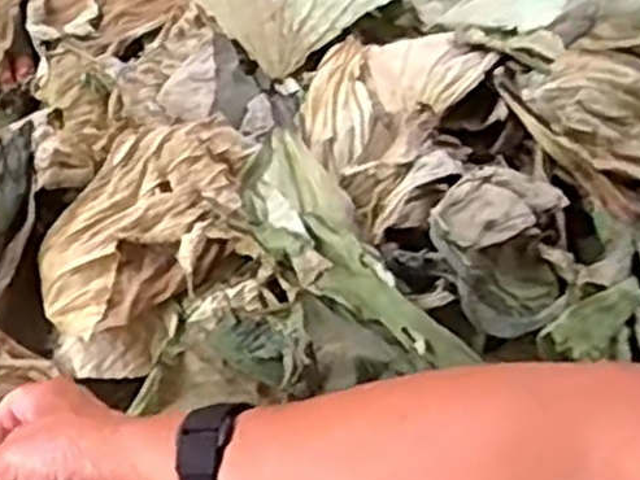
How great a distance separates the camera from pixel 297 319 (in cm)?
64.3

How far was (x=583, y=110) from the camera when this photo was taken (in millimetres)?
763

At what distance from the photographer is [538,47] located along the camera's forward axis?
84.8cm

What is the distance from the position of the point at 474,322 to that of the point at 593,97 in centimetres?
25.3

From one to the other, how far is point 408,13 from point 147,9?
27.5 centimetres

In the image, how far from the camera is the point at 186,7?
2.765 ft

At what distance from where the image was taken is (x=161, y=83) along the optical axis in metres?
0.799

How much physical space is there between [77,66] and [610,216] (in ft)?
1.491

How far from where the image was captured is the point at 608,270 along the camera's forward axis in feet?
2.295

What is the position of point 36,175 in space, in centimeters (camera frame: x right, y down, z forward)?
(-23.5, -5.3, 73.5)

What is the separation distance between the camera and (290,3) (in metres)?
0.923

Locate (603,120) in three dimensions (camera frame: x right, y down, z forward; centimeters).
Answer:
(22.1, -9.8, 76.9)

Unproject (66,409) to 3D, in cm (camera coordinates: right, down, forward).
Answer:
(-13.0, 8.6, 46.2)

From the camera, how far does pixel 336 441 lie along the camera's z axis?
37.5 centimetres

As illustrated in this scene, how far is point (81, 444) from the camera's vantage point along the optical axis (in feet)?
1.442
